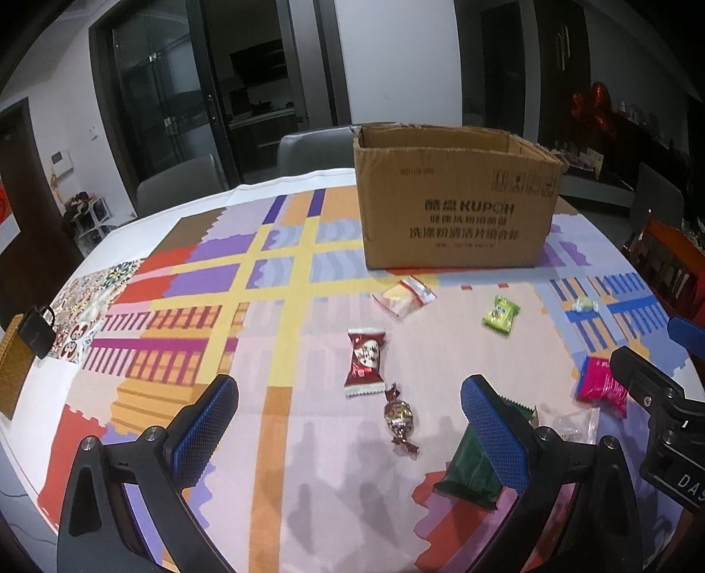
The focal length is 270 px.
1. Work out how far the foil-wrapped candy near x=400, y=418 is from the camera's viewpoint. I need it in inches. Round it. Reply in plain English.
Roughly 7in from the viewpoint.
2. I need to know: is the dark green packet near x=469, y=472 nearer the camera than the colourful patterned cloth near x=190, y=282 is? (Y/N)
Y
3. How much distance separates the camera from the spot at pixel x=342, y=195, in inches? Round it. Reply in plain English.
I'd estimate 20in.
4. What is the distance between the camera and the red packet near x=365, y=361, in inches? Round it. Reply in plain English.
It's roughly 9in from the lens.
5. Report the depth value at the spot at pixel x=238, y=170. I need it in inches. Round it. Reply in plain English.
57in, roughly.
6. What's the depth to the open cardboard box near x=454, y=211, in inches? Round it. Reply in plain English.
Roughly 10in.
